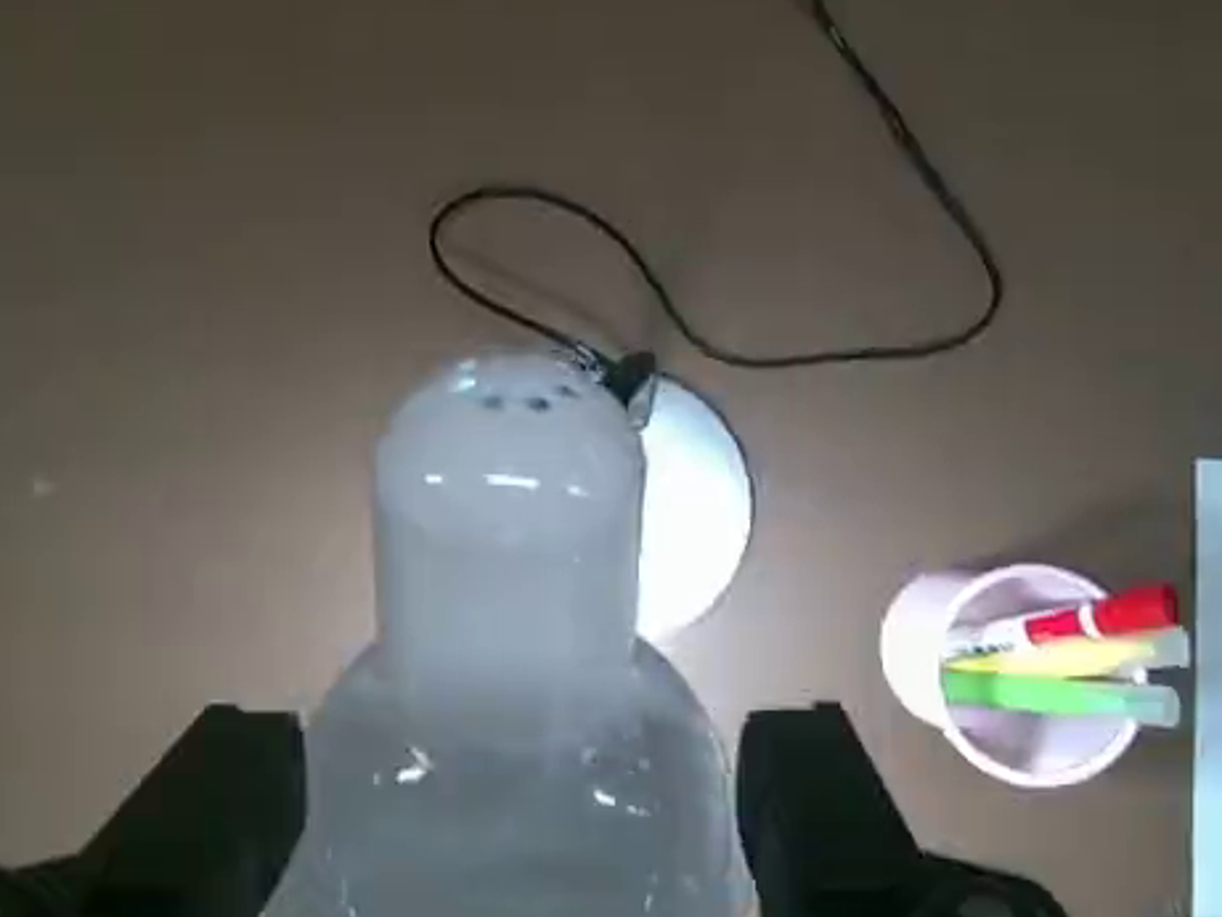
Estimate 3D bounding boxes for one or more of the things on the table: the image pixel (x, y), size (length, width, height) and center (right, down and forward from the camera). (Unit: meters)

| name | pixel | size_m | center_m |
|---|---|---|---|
| white pen cup | [1016, 748] | [0.090, 0.083, 0.095] | [0.169, 0.094, 0.473] |

